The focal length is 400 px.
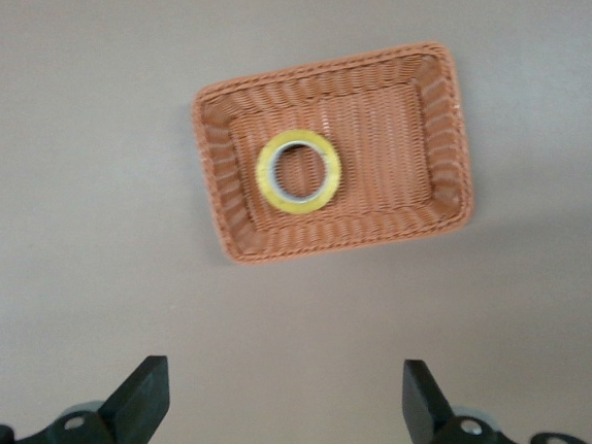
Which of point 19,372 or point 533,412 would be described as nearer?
point 533,412

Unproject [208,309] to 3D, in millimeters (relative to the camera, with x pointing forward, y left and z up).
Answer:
(636, 138, -139)

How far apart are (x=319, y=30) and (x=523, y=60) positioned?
28.8 cm

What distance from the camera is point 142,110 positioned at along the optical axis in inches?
23.64

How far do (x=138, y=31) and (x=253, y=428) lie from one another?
2.103ft

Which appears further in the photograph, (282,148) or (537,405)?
(537,405)

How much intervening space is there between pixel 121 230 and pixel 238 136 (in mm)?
237

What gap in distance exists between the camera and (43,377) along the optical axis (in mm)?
677

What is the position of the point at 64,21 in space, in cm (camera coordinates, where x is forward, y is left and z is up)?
(59.2, 33.3, 29.0)

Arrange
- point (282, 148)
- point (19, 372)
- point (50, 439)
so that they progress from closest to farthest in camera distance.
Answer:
1. point (50, 439)
2. point (282, 148)
3. point (19, 372)

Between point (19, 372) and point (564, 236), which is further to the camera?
point (19, 372)

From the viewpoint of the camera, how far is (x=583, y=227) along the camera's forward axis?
22.37 inches

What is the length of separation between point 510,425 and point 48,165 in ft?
2.74

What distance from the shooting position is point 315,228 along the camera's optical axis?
592 mm

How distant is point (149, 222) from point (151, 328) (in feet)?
0.57

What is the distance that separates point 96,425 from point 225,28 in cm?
57.4

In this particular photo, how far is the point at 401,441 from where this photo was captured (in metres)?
0.64

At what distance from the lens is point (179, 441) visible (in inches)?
26.52

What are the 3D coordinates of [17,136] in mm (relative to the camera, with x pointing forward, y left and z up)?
(621, 423, 130)

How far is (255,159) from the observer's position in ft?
1.94

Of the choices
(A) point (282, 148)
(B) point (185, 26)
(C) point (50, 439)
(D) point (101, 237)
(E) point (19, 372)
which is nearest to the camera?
(C) point (50, 439)

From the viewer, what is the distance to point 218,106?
1.798ft

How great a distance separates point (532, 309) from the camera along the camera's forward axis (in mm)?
591
